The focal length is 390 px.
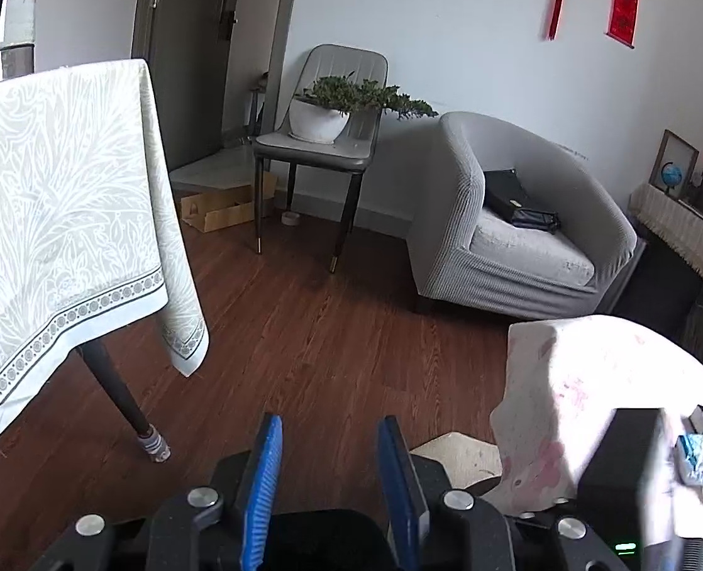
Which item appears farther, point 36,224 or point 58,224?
point 58,224

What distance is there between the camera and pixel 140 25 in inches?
58.06

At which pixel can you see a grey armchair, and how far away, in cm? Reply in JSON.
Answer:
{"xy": [515, 232], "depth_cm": 113.9}

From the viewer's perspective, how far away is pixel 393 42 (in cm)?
139.0

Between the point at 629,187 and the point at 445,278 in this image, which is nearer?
the point at 445,278

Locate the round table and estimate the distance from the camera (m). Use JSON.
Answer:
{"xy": [615, 389], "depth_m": 0.325}

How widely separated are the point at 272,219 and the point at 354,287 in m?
0.604

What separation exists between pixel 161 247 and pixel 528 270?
1.030 metres

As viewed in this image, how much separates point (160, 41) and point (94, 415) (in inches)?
78.36

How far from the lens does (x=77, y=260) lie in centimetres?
30.6

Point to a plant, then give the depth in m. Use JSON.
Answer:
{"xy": [336, 94], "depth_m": 1.165}

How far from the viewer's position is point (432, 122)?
1.503 metres

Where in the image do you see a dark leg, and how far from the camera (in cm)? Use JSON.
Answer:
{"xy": [125, 402], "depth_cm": 55.1}

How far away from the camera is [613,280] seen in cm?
111.4

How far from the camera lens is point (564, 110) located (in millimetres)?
1376

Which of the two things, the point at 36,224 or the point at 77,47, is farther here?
the point at 77,47

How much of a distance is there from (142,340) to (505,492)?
38.78 inches

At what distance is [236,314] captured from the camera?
1.128 metres

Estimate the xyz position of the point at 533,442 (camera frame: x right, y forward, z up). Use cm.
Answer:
(15.7, 28.2, -12.8)

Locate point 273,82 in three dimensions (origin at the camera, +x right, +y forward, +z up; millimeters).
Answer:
(-335, 1552, 928)

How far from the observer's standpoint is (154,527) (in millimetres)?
63
